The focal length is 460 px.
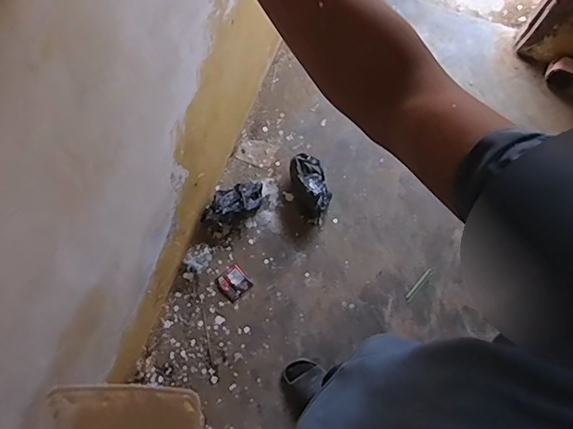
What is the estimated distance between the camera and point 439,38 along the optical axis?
64.18 inches

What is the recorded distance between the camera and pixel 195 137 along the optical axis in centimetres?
118.3

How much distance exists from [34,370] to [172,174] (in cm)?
51.9

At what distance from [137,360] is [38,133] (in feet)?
3.06

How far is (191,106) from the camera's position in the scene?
107.4 centimetres

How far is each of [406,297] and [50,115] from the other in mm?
1162

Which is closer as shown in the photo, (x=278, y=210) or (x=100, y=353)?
(x=100, y=353)

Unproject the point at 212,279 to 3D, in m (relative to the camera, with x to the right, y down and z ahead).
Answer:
(-0.232, 0.204, 1.437)

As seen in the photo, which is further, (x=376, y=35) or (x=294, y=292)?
(x=294, y=292)

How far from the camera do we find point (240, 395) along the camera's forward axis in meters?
1.34

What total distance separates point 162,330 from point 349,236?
2.135 feet

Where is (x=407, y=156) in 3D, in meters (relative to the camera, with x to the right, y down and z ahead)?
(0.098, -0.047, 0.377)

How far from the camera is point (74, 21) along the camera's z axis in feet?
1.88

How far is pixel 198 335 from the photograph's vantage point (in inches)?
54.78

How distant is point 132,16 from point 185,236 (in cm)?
77.8

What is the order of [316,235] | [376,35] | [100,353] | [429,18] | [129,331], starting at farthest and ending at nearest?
1. [429,18]
2. [316,235]
3. [129,331]
4. [100,353]
5. [376,35]

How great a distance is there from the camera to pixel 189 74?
3.219 feet

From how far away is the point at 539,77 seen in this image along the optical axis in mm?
1654

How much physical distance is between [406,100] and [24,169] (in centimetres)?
46.9

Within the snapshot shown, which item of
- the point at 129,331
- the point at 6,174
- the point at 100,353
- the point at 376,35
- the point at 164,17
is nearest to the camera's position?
the point at 376,35

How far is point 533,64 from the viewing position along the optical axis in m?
1.66

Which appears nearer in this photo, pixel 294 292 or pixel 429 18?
pixel 294 292

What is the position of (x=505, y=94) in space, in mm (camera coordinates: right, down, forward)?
(749, -410, 1586)
